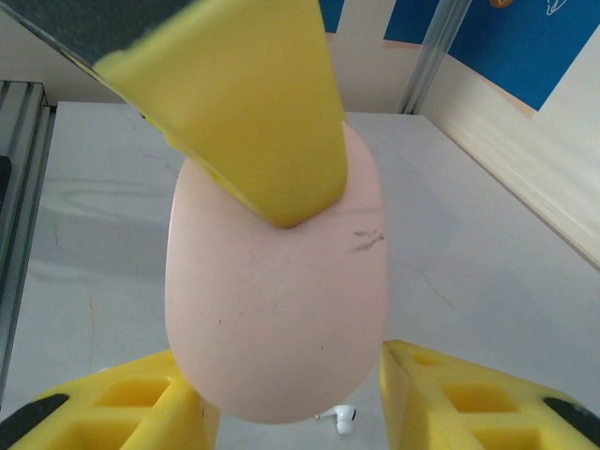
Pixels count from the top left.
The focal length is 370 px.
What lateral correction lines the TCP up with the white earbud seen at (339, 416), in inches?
right by 1.2 inches
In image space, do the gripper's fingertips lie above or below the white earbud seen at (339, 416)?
above
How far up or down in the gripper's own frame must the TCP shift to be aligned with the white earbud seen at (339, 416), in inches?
down by 7.7 inches
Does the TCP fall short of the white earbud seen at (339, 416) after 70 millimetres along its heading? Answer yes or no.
yes
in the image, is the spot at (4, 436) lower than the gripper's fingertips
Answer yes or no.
yes
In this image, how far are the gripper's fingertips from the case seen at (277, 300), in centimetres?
3.1 centimetres
